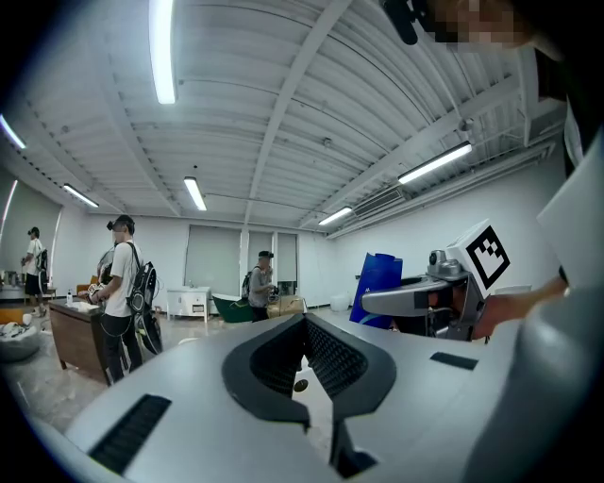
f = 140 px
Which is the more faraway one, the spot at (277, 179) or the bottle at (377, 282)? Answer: The spot at (277, 179)
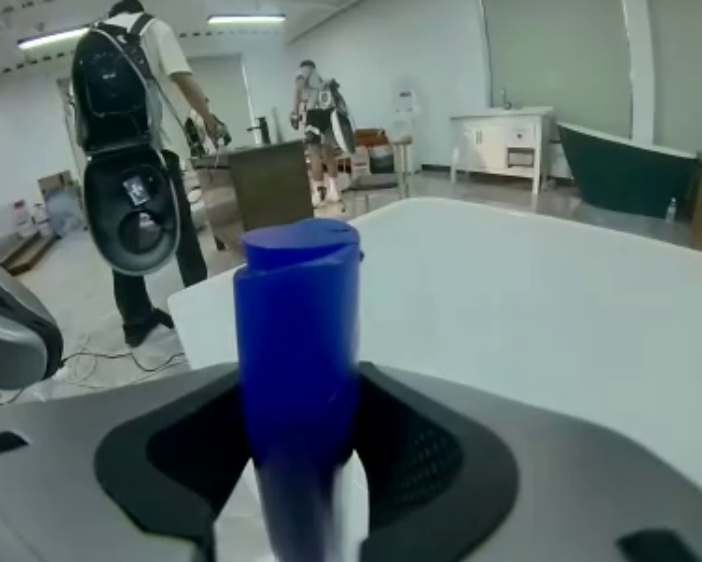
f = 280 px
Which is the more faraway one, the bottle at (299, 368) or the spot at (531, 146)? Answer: The spot at (531, 146)
